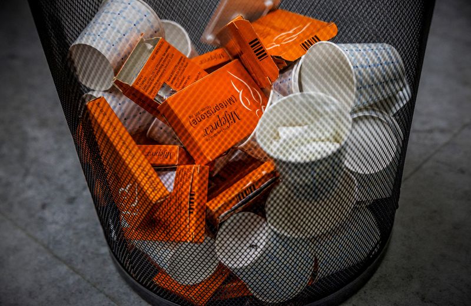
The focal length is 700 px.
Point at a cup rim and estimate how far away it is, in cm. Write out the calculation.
Position in the image: (291, 96)
Opposite edges: (259, 143), (344, 108)
Size in the image = sqrt((344 - 259)^2 + (143 - 108)^2) = 92 px
Actual size: about 6.4 cm
Distance from the camera = focal length * actual size / size in the image = 700 * 6.4 / 92 = 48.7 cm
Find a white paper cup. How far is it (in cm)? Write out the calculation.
Position in the image: (353, 72)
Opposite edges: (301, 69), (404, 74)
Size in the image = sqrt((404 - 301)^2 + (74 - 69)^2) = 103 px
Actual size: about 7.5 cm
Distance from the camera = focal length * actual size / size in the image = 700 * 7.5 / 103 = 51.0 cm
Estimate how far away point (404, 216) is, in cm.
62.2
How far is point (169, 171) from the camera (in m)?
0.527
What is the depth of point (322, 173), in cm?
48.3
